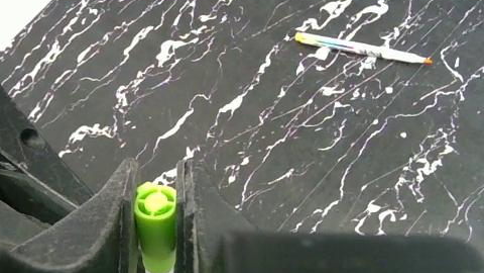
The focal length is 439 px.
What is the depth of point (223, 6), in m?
0.546
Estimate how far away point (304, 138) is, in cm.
42.3
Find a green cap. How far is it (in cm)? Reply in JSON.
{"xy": [156, 220], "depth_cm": 11.2}
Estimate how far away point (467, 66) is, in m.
0.398
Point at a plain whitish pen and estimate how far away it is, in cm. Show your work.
Position in the image: (361, 49)
Opposite edges: (294, 36), (432, 62)
Size in pixels = √((432 - 294)² + (62 - 36)²) = 140 px
Actual size ≈ 13.6 cm
Depth = focal length × actual size / size in pixels = 439 × 13.6 / 140 = 42.6 cm
